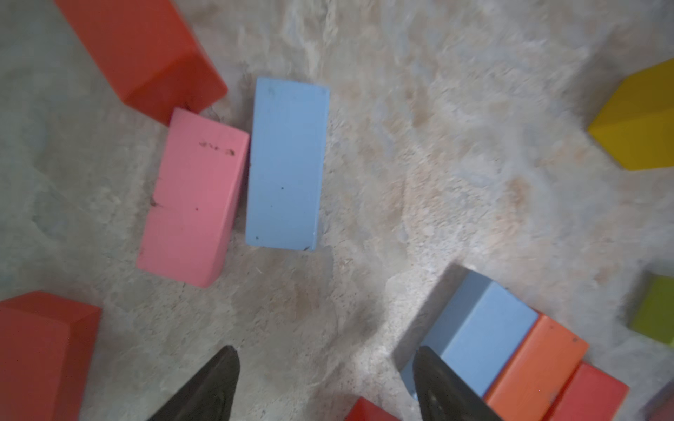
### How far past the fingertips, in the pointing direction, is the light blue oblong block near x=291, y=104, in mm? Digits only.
33

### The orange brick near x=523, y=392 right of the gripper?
Yes

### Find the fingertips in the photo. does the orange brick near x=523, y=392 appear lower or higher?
Lower

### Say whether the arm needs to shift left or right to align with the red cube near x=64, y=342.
left

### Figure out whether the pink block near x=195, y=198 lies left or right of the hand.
left

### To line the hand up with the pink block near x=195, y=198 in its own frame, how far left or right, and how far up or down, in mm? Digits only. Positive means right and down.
-50, -55

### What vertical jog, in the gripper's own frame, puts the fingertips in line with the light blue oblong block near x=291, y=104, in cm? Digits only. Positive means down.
-8.5

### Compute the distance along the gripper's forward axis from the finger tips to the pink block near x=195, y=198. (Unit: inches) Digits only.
0.8

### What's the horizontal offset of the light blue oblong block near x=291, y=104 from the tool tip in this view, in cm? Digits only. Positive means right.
-1.3

